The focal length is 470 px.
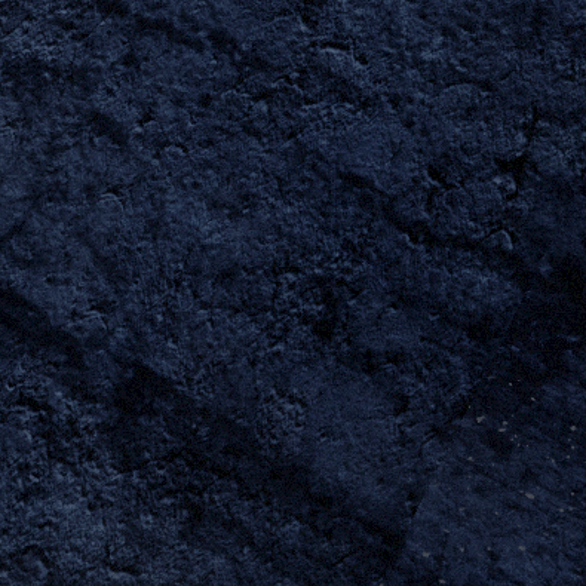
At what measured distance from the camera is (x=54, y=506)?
1.07 metres

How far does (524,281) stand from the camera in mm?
1049

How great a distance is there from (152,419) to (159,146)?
0.66 meters

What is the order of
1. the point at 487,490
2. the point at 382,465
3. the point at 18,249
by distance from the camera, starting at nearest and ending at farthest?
the point at 382,465
the point at 18,249
the point at 487,490

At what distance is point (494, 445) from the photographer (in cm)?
324

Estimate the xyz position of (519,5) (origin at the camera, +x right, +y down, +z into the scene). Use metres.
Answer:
(0.54, -0.68, 1.16)

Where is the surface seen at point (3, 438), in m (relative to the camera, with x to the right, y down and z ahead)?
(-0.68, 0.34, 1.12)

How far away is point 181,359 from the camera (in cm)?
110

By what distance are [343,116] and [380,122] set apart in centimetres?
9

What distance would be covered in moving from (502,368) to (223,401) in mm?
2809

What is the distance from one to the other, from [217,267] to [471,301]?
59 centimetres

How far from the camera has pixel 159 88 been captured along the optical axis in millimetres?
1227

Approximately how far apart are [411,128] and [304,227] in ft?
1.13

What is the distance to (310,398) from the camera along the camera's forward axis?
1055mm

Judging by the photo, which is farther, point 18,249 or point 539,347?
point 539,347

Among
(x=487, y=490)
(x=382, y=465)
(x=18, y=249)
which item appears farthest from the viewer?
(x=487, y=490)

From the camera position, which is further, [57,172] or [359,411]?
[57,172]

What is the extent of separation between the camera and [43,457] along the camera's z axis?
1.10 metres

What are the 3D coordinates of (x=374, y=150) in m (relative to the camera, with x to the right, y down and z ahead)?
(0.19, -0.33, 1.14)

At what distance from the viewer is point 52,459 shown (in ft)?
3.59

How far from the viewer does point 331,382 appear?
1.06m

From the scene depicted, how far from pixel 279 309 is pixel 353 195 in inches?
12.6
